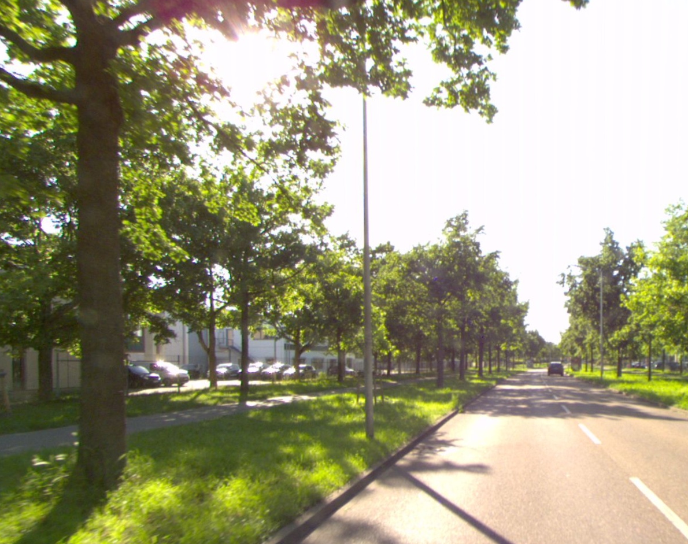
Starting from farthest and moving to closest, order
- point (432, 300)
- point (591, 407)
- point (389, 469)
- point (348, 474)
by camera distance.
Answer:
point (432, 300) > point (591, 407) > point (389, 469) > point (348, 474)

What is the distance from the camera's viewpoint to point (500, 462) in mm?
8139

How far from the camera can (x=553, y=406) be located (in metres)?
16.9

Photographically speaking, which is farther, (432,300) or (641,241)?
(641,241)

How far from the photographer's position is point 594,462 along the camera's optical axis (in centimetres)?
736

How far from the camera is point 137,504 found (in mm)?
6044

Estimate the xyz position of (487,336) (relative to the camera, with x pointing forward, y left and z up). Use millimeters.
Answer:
(50537, -14080, -5982)

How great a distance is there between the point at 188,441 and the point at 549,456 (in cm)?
695

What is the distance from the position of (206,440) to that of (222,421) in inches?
134

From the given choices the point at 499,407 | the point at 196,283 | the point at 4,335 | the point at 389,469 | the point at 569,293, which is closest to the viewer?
the point at 389,469

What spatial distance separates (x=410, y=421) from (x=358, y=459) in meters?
5.83

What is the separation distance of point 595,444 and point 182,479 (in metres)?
6.87

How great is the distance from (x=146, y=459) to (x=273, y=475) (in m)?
2.66

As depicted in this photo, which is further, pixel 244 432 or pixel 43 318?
pixel 43 318

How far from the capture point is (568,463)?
24.5 ft

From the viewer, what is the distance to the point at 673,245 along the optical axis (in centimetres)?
1891

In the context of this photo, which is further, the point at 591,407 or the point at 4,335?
the point at 4,335

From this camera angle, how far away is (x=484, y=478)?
7.02m

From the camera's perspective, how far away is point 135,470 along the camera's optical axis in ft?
22.3

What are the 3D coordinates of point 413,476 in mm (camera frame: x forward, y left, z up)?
(7633, -1014, -3029)

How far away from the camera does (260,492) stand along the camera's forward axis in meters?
6.38

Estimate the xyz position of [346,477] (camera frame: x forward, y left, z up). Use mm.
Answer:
(7108, -43, -2750)

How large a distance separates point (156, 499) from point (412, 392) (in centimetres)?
1993
